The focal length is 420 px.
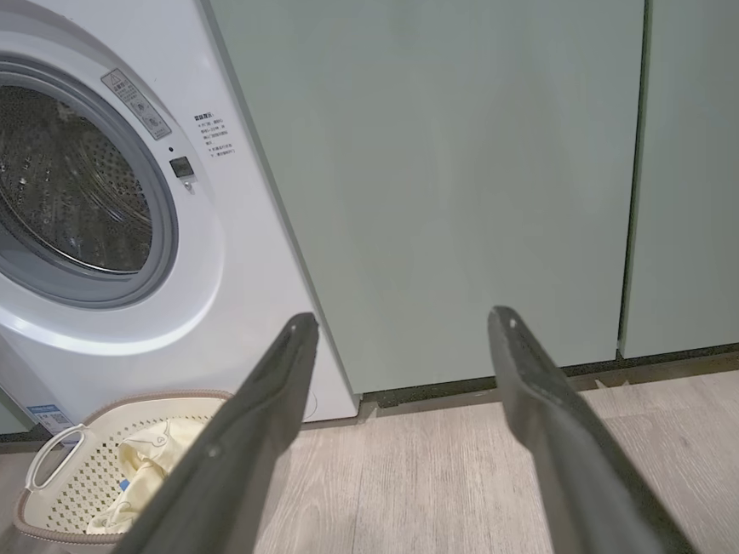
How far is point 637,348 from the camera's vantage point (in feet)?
1.942

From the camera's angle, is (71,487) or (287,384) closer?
(287,384)

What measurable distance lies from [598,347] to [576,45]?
42.0 cm

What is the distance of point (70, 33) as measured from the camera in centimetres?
43.8

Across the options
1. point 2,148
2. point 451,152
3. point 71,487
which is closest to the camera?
point 451,152

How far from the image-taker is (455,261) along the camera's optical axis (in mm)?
536

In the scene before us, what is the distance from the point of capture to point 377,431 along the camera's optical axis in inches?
28.13

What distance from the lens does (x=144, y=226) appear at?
591mm

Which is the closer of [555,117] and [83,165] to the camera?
[555,117]

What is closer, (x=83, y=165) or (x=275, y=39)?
(x=275, y=39)

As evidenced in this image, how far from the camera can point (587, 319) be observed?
571 mm

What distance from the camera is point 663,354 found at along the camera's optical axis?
0.649m

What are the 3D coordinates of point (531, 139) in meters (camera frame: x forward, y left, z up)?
(0.445, -0.180, 0.152)

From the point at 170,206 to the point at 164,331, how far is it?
216mm

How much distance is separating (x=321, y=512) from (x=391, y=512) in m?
0.106

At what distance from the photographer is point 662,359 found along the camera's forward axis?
2.182 feet

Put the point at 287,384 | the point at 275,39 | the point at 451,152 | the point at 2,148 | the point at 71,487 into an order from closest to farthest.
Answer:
the point at 287,384
the point at 275,39
the point at 451,152
the point at 2,148
the point at 71,487

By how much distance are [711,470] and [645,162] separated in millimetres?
424

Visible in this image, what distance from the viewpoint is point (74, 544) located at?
0.510 metres

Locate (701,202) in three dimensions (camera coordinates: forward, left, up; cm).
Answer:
(46.3, -40.3, 9.0)

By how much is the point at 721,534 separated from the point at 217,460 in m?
0.646

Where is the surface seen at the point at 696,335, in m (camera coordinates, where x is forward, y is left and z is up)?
(0.570, -0.484, -0.088)

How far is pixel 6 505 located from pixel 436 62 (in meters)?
1.073
